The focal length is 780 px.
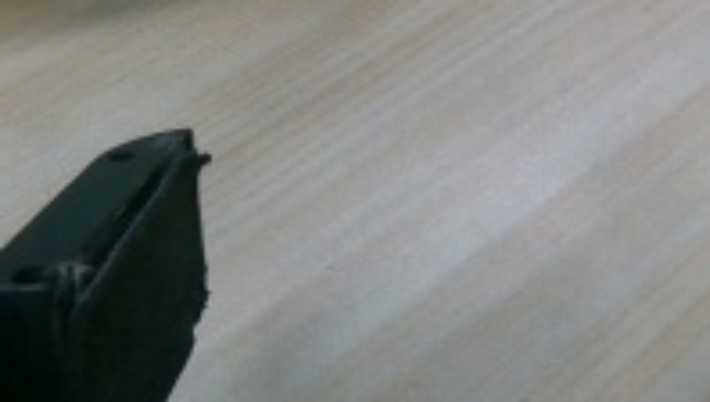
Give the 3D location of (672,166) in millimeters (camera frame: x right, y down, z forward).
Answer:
(55, -6, 131)

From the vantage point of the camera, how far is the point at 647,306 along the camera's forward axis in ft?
0.398

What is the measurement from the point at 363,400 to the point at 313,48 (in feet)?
0.211

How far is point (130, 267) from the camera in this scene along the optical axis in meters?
0.078

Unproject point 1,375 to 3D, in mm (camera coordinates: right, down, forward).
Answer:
(-30, 15, 70)

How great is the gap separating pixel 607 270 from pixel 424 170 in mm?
34

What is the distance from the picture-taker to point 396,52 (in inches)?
5.66

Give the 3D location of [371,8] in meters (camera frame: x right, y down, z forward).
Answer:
(0.003, -0.037, 0.148)

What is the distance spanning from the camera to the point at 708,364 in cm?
11.7

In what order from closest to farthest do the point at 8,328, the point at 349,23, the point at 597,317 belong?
the point at 8,328
the point at 597,317
the point at 349,23

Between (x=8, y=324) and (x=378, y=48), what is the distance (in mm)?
91

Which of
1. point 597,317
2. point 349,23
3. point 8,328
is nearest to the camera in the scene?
point 8,328

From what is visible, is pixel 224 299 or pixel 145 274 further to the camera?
pixel 224 299

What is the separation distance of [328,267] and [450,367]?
25 millimetres

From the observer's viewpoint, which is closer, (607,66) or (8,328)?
(8,328)

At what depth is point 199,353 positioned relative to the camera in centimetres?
12.3

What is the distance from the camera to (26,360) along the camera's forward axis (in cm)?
6.9

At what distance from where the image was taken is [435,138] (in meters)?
0.136

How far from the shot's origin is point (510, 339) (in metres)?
0.121

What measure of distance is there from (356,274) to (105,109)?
55 millimetres

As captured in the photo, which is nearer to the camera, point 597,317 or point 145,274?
point 145,274

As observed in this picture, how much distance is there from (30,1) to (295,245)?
0.246 feet

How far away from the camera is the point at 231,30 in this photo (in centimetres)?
14.8
